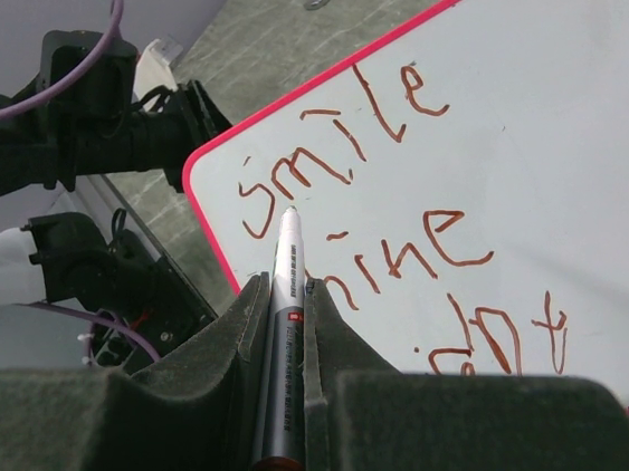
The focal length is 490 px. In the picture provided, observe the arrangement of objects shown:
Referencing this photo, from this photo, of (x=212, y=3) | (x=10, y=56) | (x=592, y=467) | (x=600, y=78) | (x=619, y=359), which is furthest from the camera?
(x=212, y=3)

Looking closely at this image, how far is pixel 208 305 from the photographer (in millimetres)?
542

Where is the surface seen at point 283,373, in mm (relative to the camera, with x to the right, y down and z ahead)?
(-7, 29, 101)

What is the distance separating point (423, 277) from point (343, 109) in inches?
4.86

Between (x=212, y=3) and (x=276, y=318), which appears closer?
(x=276, y=318)

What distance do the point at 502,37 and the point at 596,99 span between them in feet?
0.212

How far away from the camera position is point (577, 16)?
0.271m

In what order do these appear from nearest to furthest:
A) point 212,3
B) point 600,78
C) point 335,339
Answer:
1. point 335,339
2. point 600,78
3. point 212,3

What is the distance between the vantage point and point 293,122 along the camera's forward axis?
332mm

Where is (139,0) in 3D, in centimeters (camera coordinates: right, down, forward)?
(-25.3, -33.9, 68.4)

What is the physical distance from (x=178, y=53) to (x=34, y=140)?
0.454m

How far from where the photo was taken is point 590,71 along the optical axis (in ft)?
0.900

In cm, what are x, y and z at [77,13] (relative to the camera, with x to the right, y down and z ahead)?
(-32.3, -30.2, 64.4)

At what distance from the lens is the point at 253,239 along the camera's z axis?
0.357 metres

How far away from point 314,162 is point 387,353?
0.466 feet

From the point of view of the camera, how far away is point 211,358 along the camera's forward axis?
0.084 m

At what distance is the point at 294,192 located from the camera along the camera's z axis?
34.1cm

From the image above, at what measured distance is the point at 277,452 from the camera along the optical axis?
0.272 ft

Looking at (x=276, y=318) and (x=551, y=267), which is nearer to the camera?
(x=276, y=318)

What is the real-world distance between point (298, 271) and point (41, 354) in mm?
639

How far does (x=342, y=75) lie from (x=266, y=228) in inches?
4.68

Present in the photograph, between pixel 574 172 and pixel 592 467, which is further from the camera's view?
pixel 574 172

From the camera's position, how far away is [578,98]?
0.914 feet
